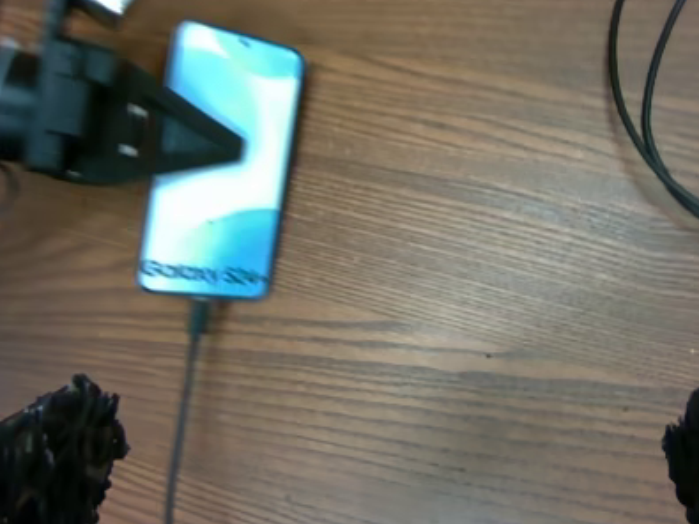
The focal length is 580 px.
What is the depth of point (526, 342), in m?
0.33
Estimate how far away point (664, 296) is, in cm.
31.8
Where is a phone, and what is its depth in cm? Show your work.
Location: (211, 227)
Endpoints: (203, 295), (241, 34)
Apparent size = sqrt((241 - 203)^2 + (295 - 34)^2) = 264 px
True size: about 15.6 cm
Depth = focal length * true size / apparent size = 580 * 15.6 / 264 = 34.3 cm
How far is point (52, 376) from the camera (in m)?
0.38
